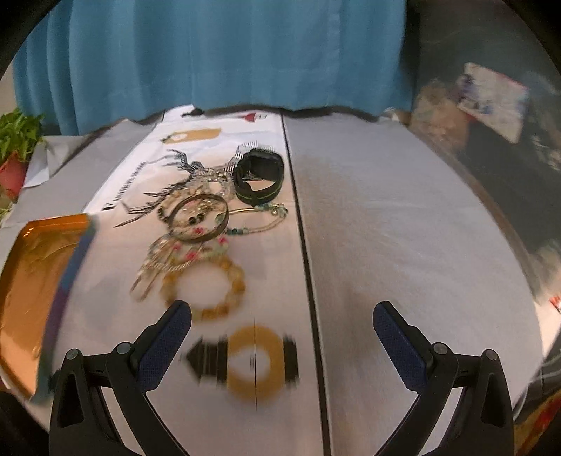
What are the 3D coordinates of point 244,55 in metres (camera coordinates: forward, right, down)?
(0.336, -0.078, -0.386)

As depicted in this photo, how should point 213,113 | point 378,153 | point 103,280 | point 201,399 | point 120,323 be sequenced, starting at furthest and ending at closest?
point 213,113
point 378,153
point 103,280
point 120,323
point 201,399

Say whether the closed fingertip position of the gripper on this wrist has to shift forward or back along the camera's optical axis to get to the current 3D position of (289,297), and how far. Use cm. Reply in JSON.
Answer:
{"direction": "forward", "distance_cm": 3.4}

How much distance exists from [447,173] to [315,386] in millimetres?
417

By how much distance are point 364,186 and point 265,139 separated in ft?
0.64

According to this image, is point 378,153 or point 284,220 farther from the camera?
point 378,153

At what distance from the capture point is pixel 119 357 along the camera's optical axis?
2.15 inches

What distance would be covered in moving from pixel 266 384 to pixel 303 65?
50.2cm

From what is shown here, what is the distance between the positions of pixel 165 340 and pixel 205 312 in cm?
7.5

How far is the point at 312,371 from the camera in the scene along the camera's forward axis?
0.13 m

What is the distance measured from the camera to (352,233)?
21.0 centimetres

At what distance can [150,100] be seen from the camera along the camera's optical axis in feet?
1.31

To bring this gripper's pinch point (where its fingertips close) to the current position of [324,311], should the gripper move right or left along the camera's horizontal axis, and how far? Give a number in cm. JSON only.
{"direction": "right", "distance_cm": 3.2}

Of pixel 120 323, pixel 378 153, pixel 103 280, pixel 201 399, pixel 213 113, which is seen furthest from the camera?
pixel 213 113

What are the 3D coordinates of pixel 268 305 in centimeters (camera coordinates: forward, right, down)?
(15.9, -1.0, 5.2)

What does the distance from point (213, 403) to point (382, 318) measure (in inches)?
4.66

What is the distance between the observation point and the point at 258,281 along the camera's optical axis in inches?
6.78

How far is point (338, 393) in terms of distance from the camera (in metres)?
0.11

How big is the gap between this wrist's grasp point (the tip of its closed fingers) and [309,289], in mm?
45

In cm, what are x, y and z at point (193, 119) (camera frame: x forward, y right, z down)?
(44.0, -21.4, -28.6)

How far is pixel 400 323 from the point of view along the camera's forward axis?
3.14 inches

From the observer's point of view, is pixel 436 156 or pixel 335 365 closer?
pixel 335 365

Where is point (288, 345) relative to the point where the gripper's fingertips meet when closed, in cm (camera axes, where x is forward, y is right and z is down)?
(0.9, 0.4, 3.9)

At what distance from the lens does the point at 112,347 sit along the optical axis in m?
0.12

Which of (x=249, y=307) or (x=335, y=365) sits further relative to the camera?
(x=249, y=307)

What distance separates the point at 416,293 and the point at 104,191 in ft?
1.42

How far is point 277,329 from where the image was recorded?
5.76 inches
